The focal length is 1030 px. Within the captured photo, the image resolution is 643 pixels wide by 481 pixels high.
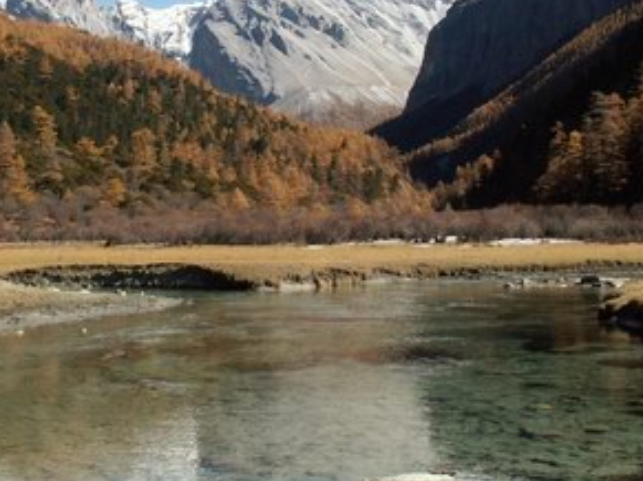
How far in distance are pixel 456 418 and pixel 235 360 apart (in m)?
14.1

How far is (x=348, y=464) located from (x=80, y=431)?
292 inches

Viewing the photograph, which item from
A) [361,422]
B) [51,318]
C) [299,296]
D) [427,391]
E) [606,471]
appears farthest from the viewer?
[299,296]

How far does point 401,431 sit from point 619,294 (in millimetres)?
37428

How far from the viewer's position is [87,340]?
4613 cm

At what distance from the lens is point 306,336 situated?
47.7 metres

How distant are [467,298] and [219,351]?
3063cm

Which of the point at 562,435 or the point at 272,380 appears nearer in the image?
the point at 562,435

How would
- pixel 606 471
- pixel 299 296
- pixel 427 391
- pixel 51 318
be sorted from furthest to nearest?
pixel 299 296
pixel 51 318
pixel 427 391
pixel 606 471

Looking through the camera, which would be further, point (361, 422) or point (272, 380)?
point (272, 380)

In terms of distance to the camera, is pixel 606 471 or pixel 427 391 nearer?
pixel 606 471

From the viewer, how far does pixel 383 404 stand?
28.8m

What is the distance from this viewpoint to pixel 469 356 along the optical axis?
3940cm

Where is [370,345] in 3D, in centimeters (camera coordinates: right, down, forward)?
(198, 438, 4370)

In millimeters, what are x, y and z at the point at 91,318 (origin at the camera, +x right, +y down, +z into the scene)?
(-12966, 4441, 57437)

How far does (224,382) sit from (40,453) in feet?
37.1

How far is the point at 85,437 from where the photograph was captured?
80.1 ft

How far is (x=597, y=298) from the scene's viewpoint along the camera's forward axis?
67030 millimetres

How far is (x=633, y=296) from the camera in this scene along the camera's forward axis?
5461 centimetres

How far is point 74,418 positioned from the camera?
2706 centimetres

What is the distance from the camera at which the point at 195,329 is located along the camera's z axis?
51.8 meters

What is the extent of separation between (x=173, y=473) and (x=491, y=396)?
12277 mm

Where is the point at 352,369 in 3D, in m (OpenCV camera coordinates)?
(1.03, 4.48, 36.30)
